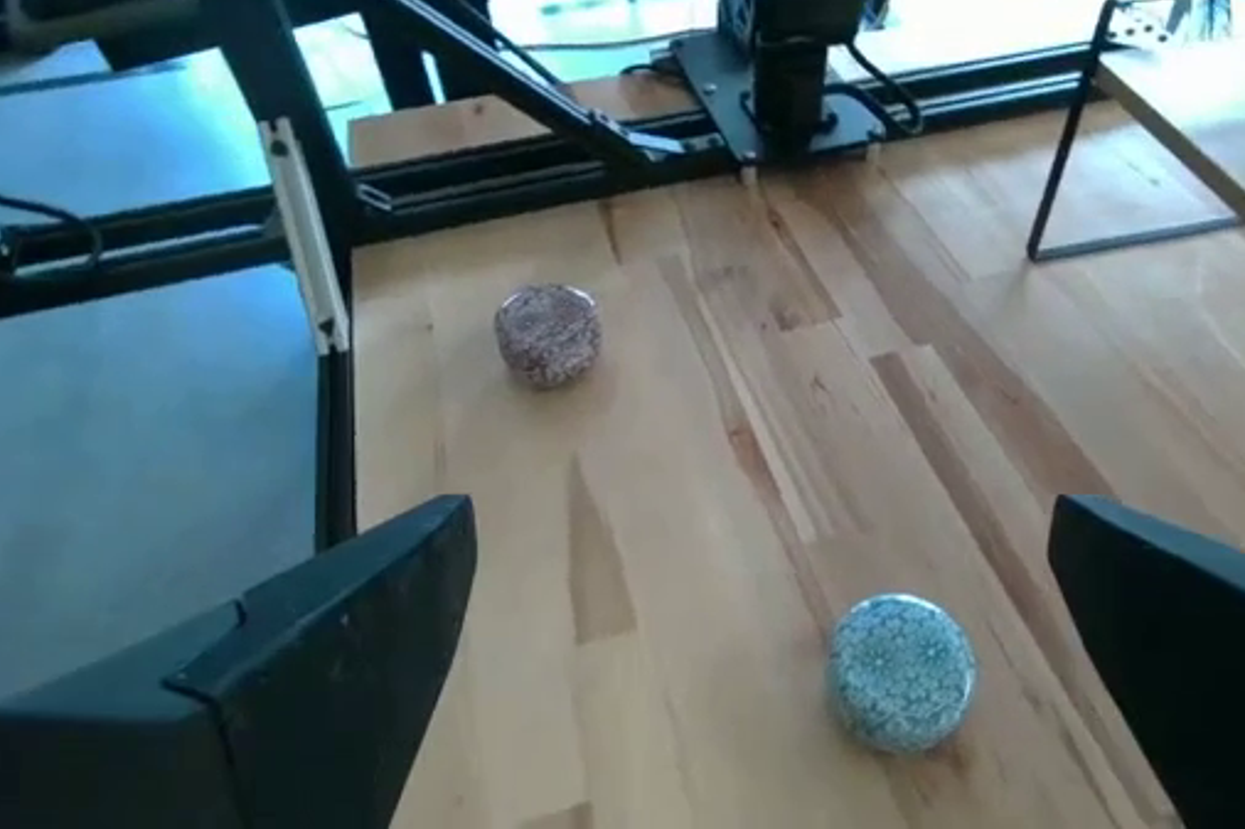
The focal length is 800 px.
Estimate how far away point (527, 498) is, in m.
0.448
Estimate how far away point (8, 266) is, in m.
0.557
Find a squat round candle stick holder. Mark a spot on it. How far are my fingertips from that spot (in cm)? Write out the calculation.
Where the fingertips would meet: pixel (782, 521), depth ≈ 10.9 cm
Squat round candle stick holder: pixel (899, 672), depth ≈ 33.6 cm
Forward = object depth - fingertip depth = 33.6 - 10.9 = 22.7 cm
Right of the fingertips ≈ 7.2 cm
Down from the fingertips ≈ 10.3 cm
Total distance = sqrt(forward^2 + right^2 + down^2) = sqrt(22.7^2 + 7.2^2 + 10.3^2) = 25.9 cm
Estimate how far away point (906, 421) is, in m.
0.478
